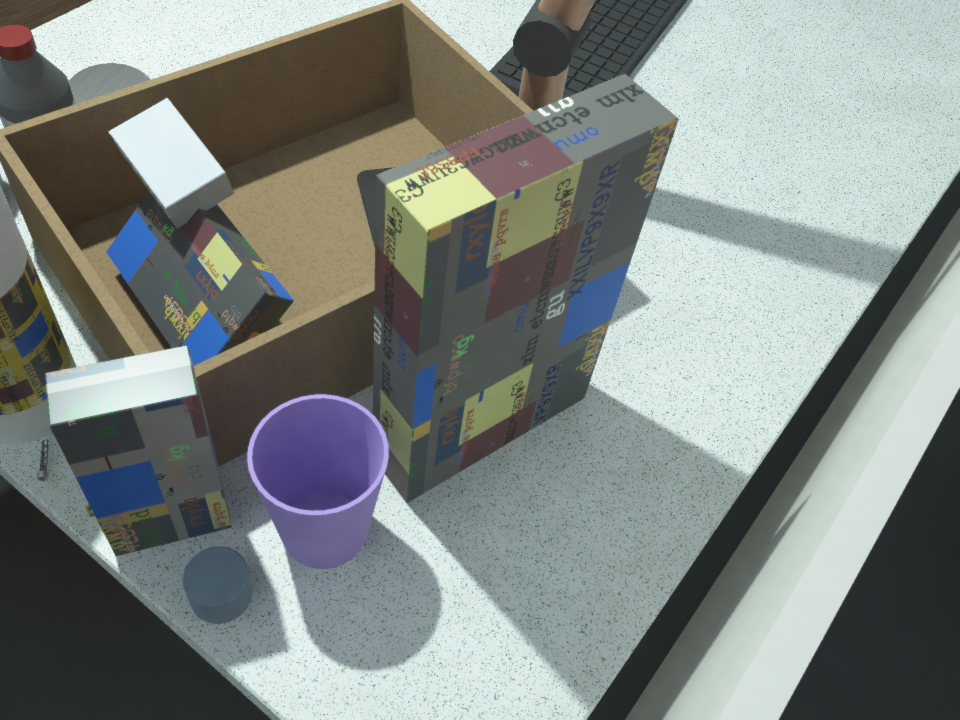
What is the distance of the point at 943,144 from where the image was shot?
1.05 metres

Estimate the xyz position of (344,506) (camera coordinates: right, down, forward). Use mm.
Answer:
(-85, 92, 581)

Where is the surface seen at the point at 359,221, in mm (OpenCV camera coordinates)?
(-114, -132, 880)

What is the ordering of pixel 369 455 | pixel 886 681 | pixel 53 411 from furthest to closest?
pixel 886 681 > pixel 369 455 > pixel 53 411

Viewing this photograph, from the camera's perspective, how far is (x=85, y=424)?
0.53 meters

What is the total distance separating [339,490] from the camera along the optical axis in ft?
2.30

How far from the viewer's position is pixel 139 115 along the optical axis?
0.75 m

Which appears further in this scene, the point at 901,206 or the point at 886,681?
the point at 886,681

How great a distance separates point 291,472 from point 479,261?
0.24 meters

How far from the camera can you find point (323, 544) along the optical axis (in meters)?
0.62

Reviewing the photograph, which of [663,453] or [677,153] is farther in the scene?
[677,153]

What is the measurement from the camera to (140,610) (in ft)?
4.30

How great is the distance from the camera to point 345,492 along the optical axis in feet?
2.30

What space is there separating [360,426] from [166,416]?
13.5 cm

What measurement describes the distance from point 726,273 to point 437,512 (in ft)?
1.25

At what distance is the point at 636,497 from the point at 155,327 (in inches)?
16.69

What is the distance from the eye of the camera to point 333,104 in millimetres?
934

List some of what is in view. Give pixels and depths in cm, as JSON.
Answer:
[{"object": "box", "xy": [140, 448], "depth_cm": 56.8}, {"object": "bolt", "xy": [43, 461], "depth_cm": 69.5}]
